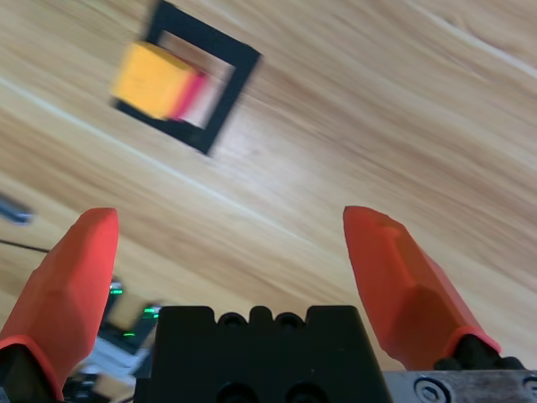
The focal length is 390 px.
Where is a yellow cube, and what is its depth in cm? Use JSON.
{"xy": [152, 80], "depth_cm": 27.0}
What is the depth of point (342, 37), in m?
0.316
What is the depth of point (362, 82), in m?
0.326
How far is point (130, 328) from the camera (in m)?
0.450
